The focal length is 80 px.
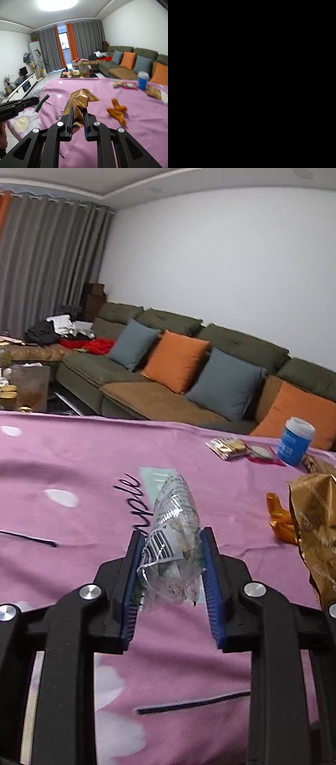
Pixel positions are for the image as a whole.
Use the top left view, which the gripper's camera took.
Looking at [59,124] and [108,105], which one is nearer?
[59,124]

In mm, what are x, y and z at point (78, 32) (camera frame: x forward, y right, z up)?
(3391, -238, 2644)

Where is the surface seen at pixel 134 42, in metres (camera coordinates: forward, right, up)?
(1.794, 1.543, 1.266)

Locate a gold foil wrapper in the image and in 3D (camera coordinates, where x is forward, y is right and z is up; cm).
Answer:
(81,101), at (11.3, -0.4, -2.5)

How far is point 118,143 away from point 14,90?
7.322 ft

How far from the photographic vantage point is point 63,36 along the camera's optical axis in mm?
3511

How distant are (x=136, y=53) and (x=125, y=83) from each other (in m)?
1.944

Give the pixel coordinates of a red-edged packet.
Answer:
(130, 85)

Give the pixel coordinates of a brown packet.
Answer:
(153, 91)

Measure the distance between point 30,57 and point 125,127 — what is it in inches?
145.61

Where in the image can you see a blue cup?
(142, 80)

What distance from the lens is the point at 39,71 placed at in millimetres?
3243

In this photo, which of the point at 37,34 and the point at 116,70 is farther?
the point at 37,34

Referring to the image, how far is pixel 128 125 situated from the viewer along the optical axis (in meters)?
0.180

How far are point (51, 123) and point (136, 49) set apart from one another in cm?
247.0

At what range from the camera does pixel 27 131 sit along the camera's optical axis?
17.7 cm

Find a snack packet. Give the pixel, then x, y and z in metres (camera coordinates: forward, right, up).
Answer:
(117, 84), at (0.378, 0.169, 0.001)

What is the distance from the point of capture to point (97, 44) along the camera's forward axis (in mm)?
3812

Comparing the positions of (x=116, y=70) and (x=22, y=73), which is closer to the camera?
(x=116, y=70)

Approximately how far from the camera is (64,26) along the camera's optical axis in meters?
3.248

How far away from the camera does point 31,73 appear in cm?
267.2

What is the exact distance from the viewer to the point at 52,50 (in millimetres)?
3542
